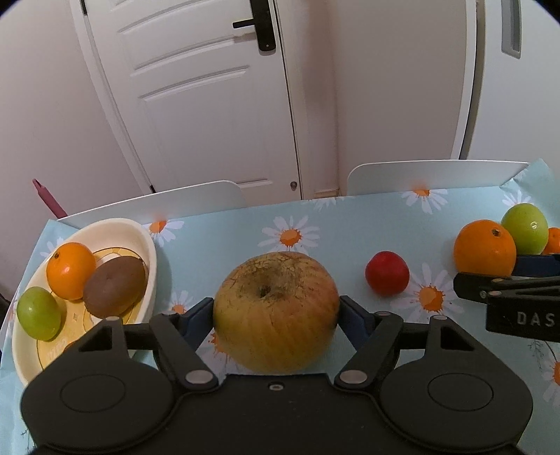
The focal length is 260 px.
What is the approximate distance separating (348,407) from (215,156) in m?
1.244

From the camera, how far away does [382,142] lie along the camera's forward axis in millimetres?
584

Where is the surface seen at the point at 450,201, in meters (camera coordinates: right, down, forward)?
(0.191, -0.045, 0.239)

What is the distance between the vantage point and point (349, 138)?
2.998ft

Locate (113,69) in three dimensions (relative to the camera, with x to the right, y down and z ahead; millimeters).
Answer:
(-714, -753, 782)

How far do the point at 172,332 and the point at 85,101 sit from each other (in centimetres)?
122.2

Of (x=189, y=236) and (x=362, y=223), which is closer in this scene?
(x=362, y=223)

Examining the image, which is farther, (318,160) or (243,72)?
(318,160)

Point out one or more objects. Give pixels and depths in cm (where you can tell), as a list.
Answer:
- small green fruit [39, 313]
- pink handle [49, 198]
- cream bowl [149, 245]: 20.7 cm
- kiwi [114, 291]: 17.6 cm
- white door [210, 98]: 95.7 cm
- big yellow-brown apple [277, 312]: 11.5 cm

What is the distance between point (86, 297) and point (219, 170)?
3.725ft

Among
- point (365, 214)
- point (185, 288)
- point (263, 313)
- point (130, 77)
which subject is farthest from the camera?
point (130, 77)

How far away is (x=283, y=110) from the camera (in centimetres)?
101.3

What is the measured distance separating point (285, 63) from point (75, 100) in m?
0.879

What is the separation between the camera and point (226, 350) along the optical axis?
12.6 cm

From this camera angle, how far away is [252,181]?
4.233 ft

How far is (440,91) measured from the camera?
27.8 cm

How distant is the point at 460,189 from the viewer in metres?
0.247

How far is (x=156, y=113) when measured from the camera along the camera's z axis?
0.977 metres
